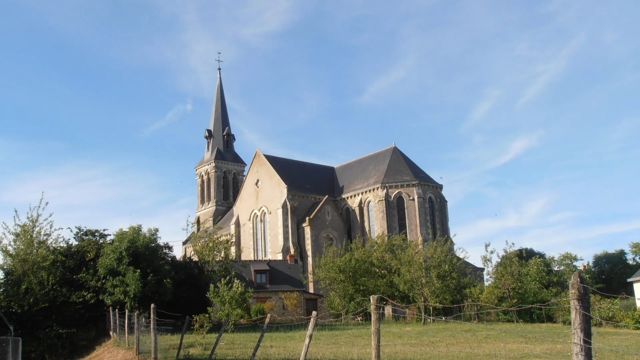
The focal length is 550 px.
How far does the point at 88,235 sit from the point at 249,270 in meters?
11.3

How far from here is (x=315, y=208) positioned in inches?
1593

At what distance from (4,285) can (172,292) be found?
6672 millimetres

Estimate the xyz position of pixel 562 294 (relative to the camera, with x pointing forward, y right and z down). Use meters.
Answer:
(29.39, 13.04, 6.15)

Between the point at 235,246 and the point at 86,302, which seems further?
the point at 235,246

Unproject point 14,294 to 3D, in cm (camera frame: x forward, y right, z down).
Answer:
(2159, -1204, 451)

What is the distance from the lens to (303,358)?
957 centimetres

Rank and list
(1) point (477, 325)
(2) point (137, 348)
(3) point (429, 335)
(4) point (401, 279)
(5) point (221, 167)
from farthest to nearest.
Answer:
(5) point (221, 167)
(4) point (401, 279)
(1) point (477, 325)
(3) point (429, 335)
(2) point (137, 348)

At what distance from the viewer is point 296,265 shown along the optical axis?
35.0 meters

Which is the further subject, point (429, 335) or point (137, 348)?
point (429, 335)

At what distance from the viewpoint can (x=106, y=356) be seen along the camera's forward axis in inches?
654

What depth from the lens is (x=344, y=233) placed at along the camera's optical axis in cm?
4094

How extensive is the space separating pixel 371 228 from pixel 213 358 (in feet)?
90.4

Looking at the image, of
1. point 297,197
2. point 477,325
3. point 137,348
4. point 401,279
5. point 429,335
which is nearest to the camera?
point 137,348

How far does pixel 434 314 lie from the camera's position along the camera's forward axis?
28.5m

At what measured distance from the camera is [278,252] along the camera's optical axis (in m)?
39.0

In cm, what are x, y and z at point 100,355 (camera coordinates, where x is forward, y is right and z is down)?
(1772, -711, 567)

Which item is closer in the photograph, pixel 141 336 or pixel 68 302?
pixel 141 336

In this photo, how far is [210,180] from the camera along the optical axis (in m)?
59.5

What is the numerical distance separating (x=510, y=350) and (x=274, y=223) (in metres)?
27.6

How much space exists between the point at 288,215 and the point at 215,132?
24401 mm

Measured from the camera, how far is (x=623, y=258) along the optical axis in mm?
55312

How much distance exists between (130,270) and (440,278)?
15.4 m
